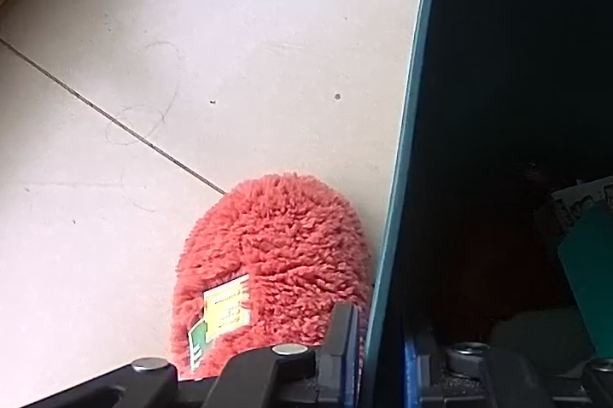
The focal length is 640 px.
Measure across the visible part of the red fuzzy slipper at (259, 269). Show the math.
Real size ≈ 12.4 cm
Edge pixels: (172, 296), (364, 238)
Apparent size = √((364 − 172)² + (296 − 238)²) = 201 px
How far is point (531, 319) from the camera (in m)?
0.35
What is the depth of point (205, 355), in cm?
35.4
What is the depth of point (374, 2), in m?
0.48
